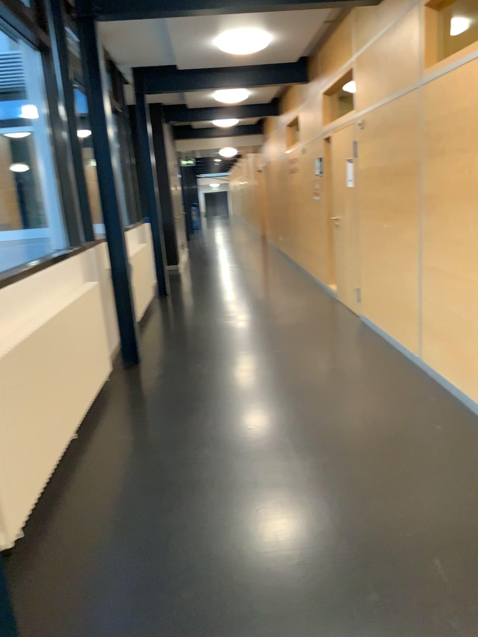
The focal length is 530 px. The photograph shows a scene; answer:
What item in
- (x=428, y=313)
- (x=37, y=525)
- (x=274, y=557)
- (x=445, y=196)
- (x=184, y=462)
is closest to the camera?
(x=274, y=557)

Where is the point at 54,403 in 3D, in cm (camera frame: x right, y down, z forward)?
(-101, 50, 291)

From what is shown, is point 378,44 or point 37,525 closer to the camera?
point 37,525

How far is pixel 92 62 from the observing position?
4293 mm

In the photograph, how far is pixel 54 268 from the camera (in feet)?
11.4

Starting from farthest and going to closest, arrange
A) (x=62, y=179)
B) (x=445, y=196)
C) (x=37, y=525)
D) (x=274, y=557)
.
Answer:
(x=62, y=179), (x=445, y=196), (x=37, y=525), (x=274, y=557)

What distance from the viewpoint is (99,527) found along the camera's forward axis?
94.3 inches

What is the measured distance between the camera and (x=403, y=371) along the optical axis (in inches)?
162

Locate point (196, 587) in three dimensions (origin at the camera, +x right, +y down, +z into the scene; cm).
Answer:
(-16, 104, 199)

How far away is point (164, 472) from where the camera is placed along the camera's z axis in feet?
9.25

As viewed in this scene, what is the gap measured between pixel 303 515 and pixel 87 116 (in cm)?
361

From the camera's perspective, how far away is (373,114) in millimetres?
4574

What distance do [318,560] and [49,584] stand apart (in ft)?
3.46

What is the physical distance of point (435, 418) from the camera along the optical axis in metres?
3.22

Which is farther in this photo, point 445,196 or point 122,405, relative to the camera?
point 122,405

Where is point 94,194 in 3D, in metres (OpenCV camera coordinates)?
(-1.24, -1.02, 4.58)

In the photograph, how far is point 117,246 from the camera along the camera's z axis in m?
4.66

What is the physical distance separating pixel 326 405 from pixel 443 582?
1.65 meters

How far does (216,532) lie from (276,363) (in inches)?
86.7

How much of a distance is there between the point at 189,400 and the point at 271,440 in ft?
2.91

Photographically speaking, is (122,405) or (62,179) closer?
(122,405)

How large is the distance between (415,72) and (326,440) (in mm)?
2608

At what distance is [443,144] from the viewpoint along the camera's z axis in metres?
3.28
